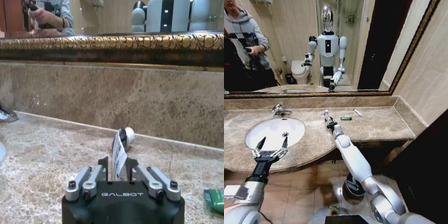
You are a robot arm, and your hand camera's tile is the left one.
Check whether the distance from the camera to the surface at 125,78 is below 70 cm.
Yes.
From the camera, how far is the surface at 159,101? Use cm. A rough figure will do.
35 cm.
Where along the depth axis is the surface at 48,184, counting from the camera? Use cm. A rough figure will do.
21 cm.
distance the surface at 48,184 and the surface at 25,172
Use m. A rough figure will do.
0.05 m.
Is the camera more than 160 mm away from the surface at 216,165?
Yes.
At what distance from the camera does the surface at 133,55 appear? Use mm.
355 mm.
